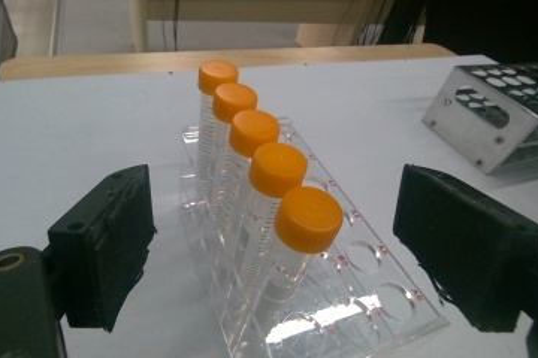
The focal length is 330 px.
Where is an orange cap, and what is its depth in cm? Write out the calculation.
Pixel: (310, 215)
Opposite edges: (279, 205), (335, 234)
Span in the image = sqrt((335 - 279)^2 + (234 - 205)^2) = 63 px
Physical span: about 1.9 cm
Depth = focal length * physical span / span in the image = 330 * 1.9 / 63 = 10.0 cm
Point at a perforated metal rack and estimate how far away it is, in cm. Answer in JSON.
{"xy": [492, 112], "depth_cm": 33.4}
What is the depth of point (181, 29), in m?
2.277
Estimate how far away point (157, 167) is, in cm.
28.1
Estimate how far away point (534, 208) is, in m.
0.312
